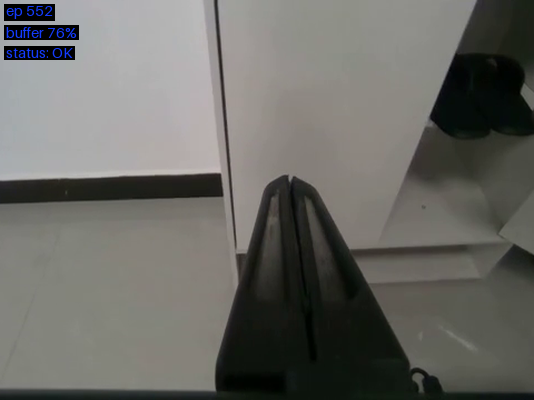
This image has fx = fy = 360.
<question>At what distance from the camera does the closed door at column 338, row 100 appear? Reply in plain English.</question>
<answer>362 millimetres.</answer>
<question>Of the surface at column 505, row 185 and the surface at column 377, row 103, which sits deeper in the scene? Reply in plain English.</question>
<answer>I'd go with the surface at column 505, row 185.</answer>
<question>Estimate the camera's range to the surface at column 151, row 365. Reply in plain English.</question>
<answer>It's roughly 553 millimetres from the lens.</answer>
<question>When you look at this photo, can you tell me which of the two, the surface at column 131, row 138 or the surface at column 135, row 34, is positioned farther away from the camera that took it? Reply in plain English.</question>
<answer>The surface at column 131, row 138 is further.</answer>
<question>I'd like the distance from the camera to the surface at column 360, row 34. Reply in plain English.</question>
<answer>It's roughly 316 millimetres from the lens.</answer>
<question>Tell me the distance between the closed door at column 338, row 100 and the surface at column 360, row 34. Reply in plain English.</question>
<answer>Just about 66 millimetres.</answer>
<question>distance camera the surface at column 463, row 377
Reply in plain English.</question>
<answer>It's 559 millimetres away.</answer>
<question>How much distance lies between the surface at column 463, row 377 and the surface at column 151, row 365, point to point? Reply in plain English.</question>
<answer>Best guess: 487 millimetres.</answer>
